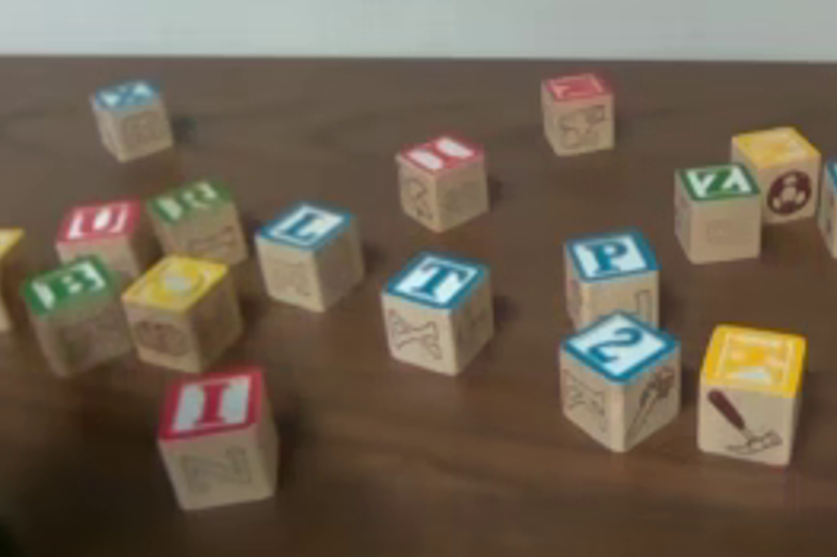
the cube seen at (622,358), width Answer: 3.9 cm
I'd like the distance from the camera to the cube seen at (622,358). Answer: 33.3 cm
